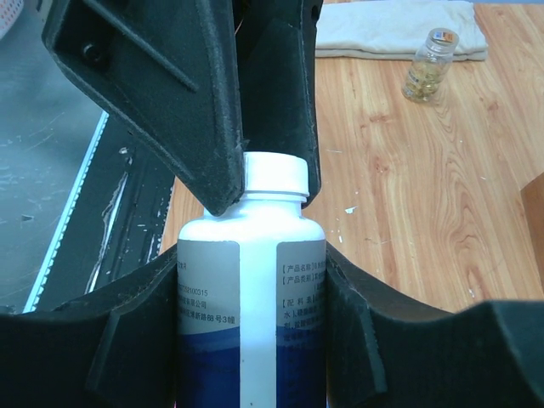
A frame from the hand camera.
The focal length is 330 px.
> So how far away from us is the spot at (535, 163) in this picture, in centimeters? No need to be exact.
It's about 45 cm away.
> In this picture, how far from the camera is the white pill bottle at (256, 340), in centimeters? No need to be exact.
About 9 cm from the camera.
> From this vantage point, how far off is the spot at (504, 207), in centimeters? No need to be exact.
41 cm, roughly.
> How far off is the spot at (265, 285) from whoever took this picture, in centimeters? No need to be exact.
Roughly 9 cm from the viewpoint.
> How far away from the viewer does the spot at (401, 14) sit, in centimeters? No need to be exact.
58 cm.
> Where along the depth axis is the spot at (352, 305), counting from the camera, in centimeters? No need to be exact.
Its depth is about 8 cm.
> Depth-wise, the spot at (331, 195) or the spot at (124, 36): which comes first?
Looks like the spot at (124, 36).
